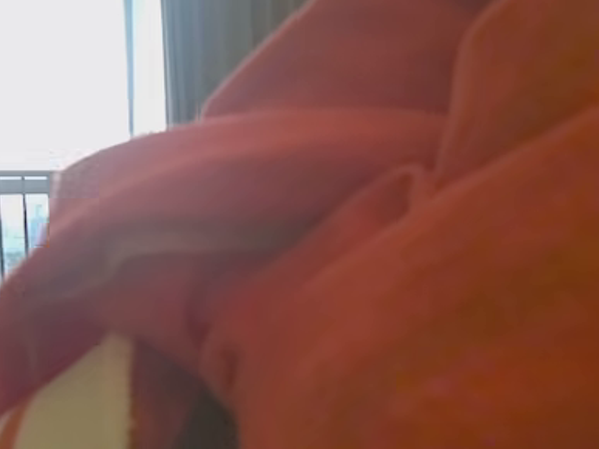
Operator: what is distance of the spot at (186, 98) to the camera
Robot: 3.62 m
Operator: Report the depth value at the spot at (14, 198).
Robot: 3.50 m
Operator: How far is the spot at (88, 133) from me, looking through this camera?
Robot: 3.60 m
Operator: What is the distance between the spot at (152, 89) and the spot at (186, 98), measured point to point?
Robot: 0.18 m
Operator: camera to the spot at (154, 14) distance pls
Robot: 3.64 m
